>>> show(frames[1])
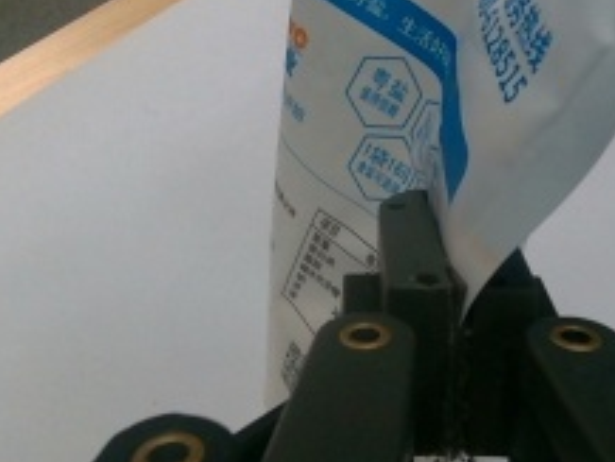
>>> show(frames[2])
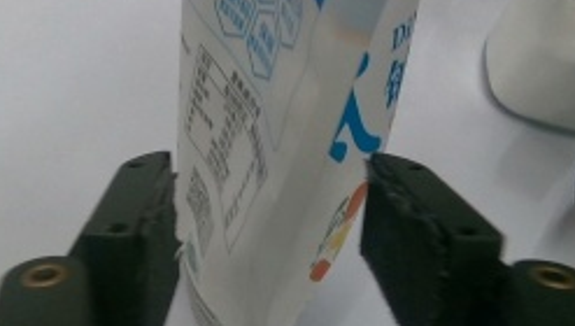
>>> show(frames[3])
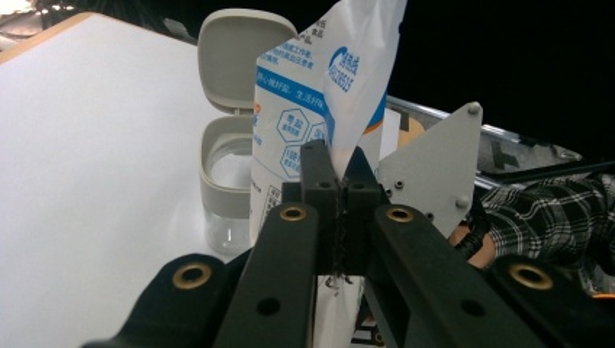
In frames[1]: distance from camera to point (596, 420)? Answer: 0.059 m.
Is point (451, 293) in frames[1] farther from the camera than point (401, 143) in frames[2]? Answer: No.
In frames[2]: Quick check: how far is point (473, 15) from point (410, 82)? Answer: 0.074 m.
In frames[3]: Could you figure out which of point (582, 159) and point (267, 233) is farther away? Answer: Point (582, 159).
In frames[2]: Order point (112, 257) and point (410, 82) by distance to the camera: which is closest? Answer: Point (112, 257).
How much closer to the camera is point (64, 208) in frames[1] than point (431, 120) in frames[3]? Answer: 1.225 m.
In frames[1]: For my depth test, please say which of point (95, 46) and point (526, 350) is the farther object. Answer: Point (95, 46).
